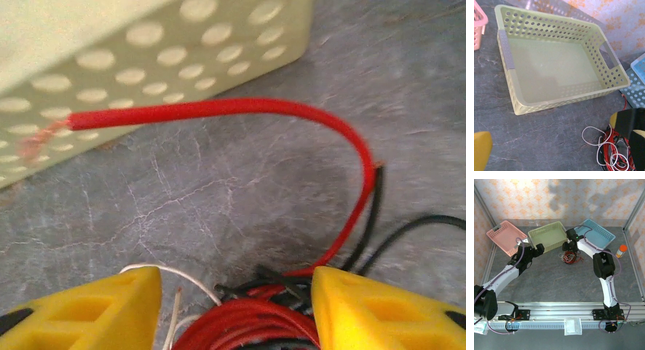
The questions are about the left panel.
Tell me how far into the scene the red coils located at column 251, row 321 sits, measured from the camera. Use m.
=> 0.111 m or so.
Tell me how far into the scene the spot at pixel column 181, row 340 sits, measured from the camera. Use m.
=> 0.118 m or so.
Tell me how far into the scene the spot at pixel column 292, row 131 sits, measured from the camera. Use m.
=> 0.126 m or so.
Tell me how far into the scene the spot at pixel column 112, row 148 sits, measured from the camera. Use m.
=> 0.146 m or so.
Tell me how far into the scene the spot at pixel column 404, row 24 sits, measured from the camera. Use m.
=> 0.119 m or so.
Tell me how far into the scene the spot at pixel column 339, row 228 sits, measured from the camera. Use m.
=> 0.124 m or so.
